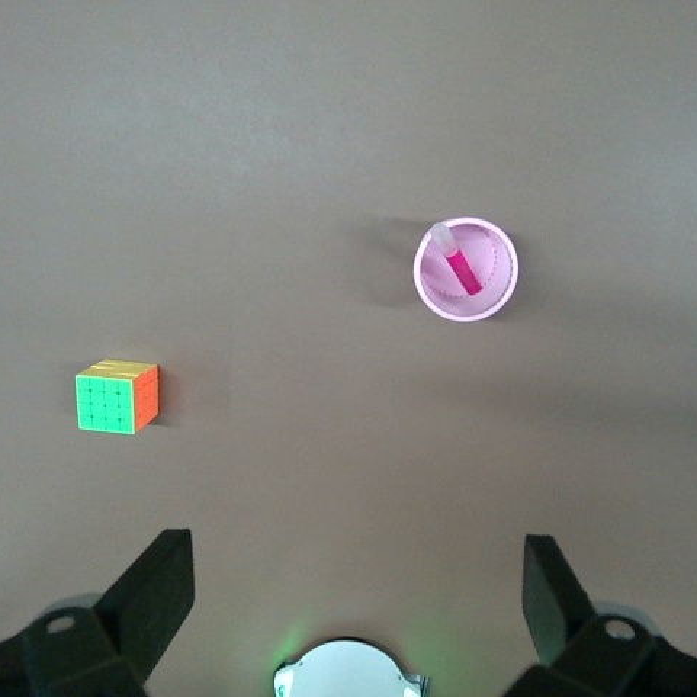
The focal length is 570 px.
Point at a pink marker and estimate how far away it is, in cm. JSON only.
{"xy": [442, 235], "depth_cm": 46.9}
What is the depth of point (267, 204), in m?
0.572
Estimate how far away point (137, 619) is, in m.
0.120
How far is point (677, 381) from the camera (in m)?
0.607
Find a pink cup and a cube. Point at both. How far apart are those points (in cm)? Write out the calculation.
Pink cup: pixel (436, 276), depth ~ 57.9 cm
Cube: pixel (116, 391), depth ~ 56.6 cm
Difference in the image plane ~ 34.4 cm
Depth difference = 57.9 - 56.6 = 1.3 cm
Straight-line distance = sqrt(difference in the image plane**2 + depth difference**2) = sqrt(34.4**2 + 1.3**2) = 34.4 cm
